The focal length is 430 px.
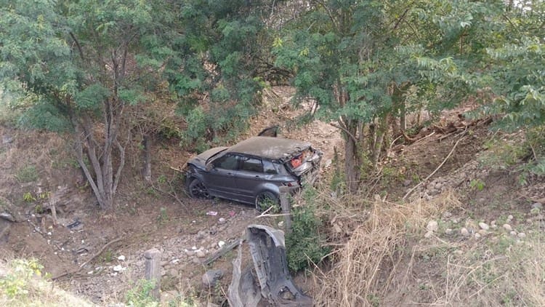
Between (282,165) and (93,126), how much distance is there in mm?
4954

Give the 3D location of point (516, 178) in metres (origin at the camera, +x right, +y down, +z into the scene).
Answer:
(4.26, 0.44, 7.46)

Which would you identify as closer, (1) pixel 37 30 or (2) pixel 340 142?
(1) pixel 37 30

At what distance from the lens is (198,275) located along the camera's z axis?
8.53m

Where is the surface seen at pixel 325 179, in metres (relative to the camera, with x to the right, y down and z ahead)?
(1.37, 0.67, 11.12)

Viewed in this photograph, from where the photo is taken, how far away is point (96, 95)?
8906mm

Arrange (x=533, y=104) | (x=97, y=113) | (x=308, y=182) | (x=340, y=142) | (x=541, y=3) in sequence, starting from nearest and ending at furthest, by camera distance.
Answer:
(x=533, y=104)
(x=541, y=3)
(x=308, y=182)
(x=97, y=113)
(x=340, y=142)

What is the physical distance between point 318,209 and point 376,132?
11.7 ft

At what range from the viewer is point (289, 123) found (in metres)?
9.34

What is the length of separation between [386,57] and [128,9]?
16.0 ft

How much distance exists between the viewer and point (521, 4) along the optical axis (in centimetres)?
718

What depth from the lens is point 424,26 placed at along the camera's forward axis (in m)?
8.12

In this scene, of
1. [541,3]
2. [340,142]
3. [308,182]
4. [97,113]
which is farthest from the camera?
[340,142]

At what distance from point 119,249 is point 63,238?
1.40 m

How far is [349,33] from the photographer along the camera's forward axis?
8.51 meters

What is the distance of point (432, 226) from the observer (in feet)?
22.6

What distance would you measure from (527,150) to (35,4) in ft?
29.6

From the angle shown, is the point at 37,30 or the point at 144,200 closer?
the point at 37,30

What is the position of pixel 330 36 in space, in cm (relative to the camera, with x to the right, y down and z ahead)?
(108, -219, 801)

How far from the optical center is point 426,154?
36.8ft

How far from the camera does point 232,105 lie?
30.6 feet

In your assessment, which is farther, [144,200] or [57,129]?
[144,200]

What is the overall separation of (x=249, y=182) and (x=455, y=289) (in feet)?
18.2
